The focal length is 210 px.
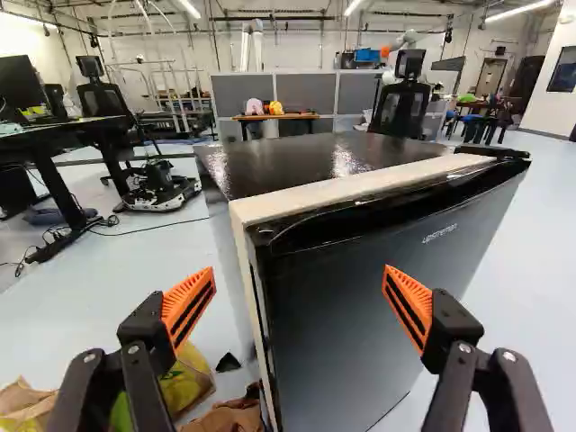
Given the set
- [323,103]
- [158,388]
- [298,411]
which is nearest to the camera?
[158,388]

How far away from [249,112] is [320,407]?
2.654 meters

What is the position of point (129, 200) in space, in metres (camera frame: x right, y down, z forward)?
(-1.484, -0.212, 1.890)

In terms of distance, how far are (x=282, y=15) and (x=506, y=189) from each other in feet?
22.008

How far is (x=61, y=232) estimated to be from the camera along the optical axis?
1472 millimetres

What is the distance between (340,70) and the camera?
8.623ft

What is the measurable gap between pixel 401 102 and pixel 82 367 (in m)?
1.956

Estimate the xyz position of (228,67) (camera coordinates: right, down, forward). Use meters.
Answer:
(-1.701, -3.894, 5.291)

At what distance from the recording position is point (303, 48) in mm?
5735

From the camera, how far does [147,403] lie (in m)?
0.082

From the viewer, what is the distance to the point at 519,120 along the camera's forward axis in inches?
224.16

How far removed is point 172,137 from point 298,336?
5.423 meters

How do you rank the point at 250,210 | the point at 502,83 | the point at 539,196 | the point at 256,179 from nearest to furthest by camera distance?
the point at 250,210 < the point at 256,179 < the point at 539,196 < the point at 502,83

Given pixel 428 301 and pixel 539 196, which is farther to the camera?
pixel 539 196

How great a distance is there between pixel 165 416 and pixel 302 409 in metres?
0.302

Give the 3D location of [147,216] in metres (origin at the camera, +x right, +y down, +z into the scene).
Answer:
(-1.292, -0.067, 1.847)

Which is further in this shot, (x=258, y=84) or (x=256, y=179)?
(x=258, y=84)

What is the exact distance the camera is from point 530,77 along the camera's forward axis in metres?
5.357

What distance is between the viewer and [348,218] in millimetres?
189

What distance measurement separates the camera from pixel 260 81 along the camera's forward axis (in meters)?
2.434

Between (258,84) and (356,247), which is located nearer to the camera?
(356,247)

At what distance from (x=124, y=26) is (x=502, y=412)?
7.035m

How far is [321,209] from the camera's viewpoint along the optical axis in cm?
18.8
